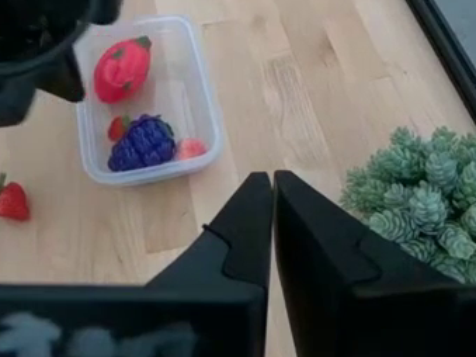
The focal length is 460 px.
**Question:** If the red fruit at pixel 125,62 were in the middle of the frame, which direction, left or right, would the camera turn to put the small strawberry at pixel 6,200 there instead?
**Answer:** Left.

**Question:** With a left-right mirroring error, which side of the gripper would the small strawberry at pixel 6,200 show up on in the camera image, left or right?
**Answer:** Right.

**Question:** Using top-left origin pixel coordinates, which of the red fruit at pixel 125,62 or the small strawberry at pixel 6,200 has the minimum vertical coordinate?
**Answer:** The red fruit.

